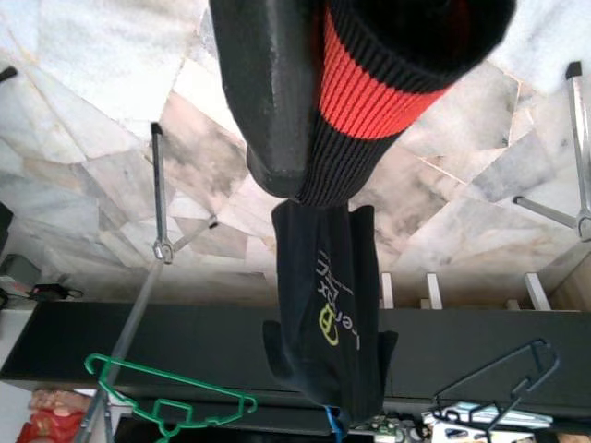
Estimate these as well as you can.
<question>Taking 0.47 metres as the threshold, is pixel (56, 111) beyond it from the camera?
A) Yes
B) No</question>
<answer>A</answer>
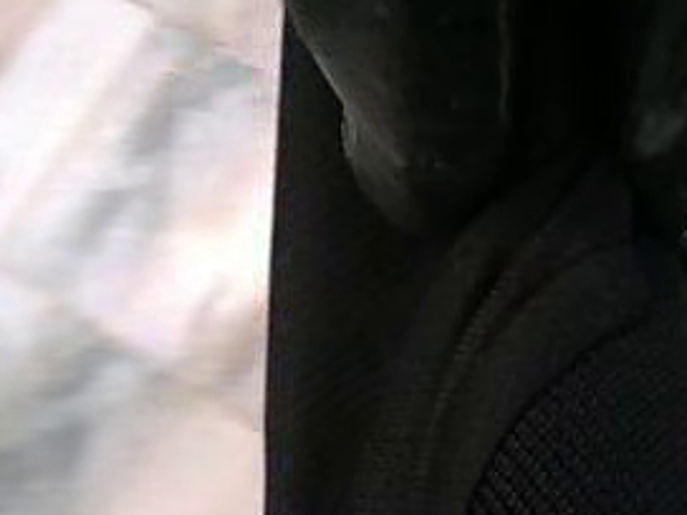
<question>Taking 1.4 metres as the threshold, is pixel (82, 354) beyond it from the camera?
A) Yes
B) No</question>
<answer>B</answer>
